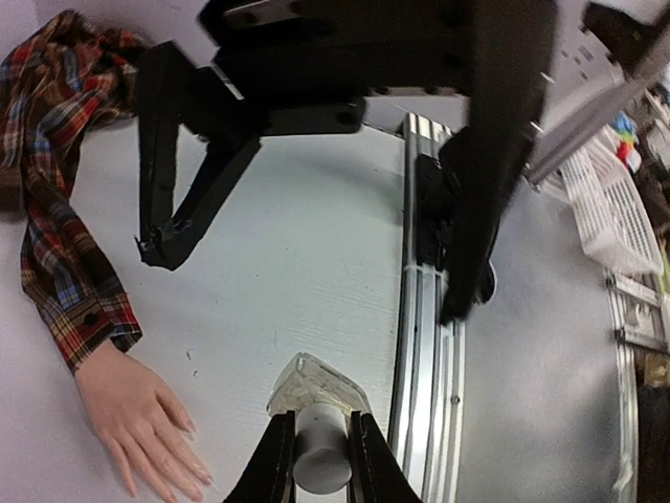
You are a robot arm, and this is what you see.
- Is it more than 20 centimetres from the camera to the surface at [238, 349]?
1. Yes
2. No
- 1
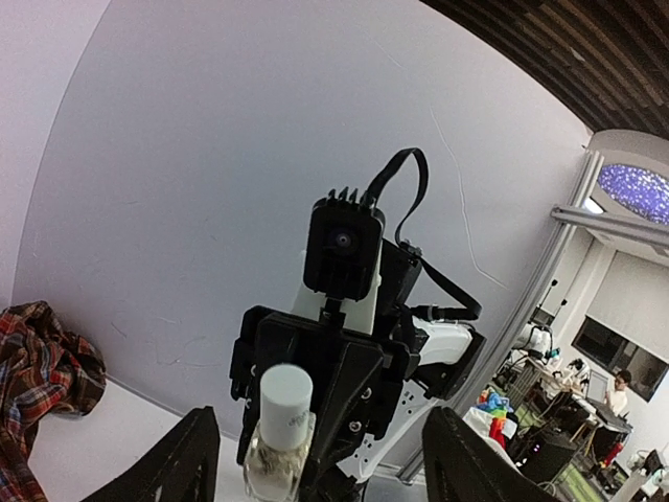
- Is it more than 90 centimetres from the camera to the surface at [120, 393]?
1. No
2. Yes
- 1
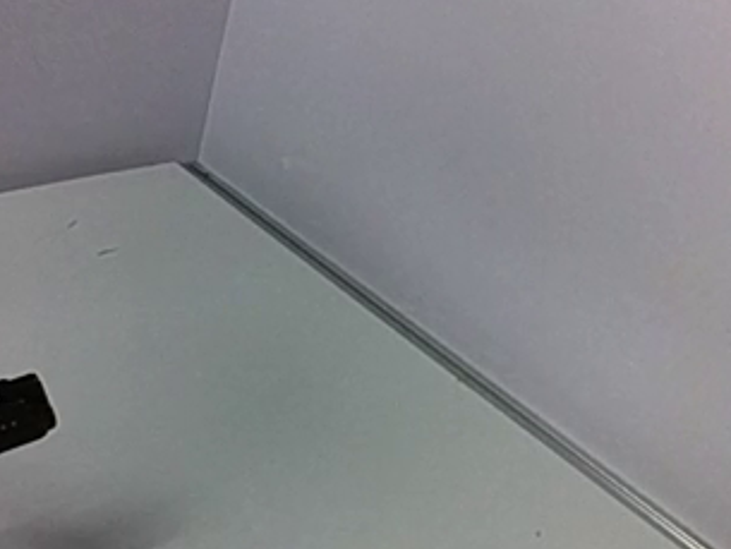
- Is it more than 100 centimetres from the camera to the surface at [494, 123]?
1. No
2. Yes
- 1
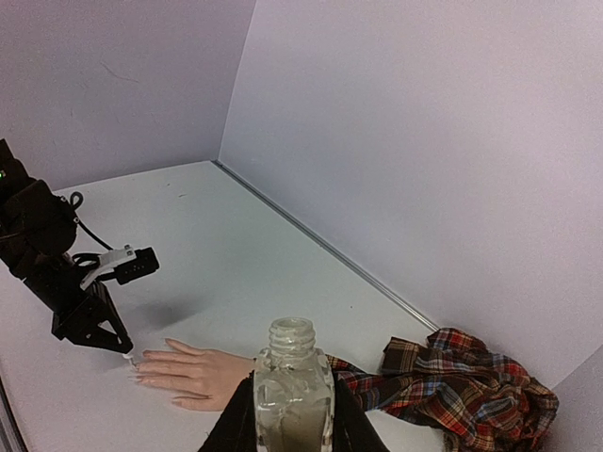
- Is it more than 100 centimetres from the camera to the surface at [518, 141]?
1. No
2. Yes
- 1
